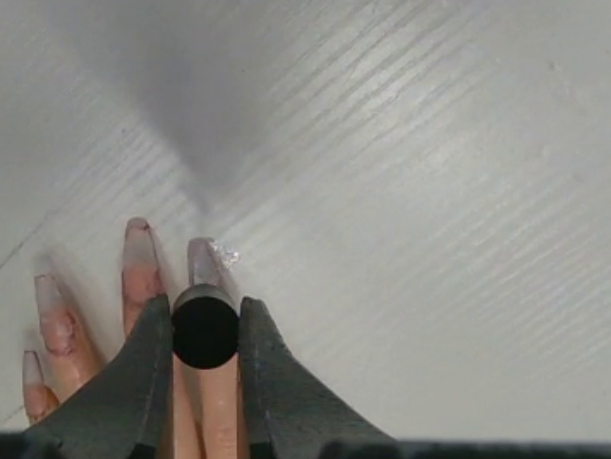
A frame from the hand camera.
Work out which of the black brush cap at (205, 329) and the spot at pixel (335, 90) is closer to the camera.
the black brush cap at (205, 329)
Is the spot at pixel (218, 174) or is the spot at pixel (476, 299) the farther one from the camera?
the spot at pixel (476, 299)
Distance from camera to the spot at pixel (196, 169): does it exceed 8 centimeters? (Y/N)
Y
What depth does the camera see the spot at pixel (246, 348) at?
about 11.1 centimeters
